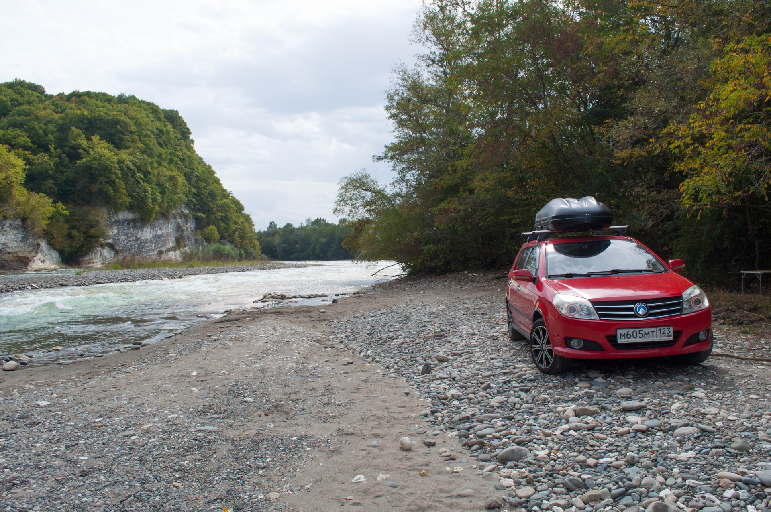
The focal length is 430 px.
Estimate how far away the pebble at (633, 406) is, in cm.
425.4
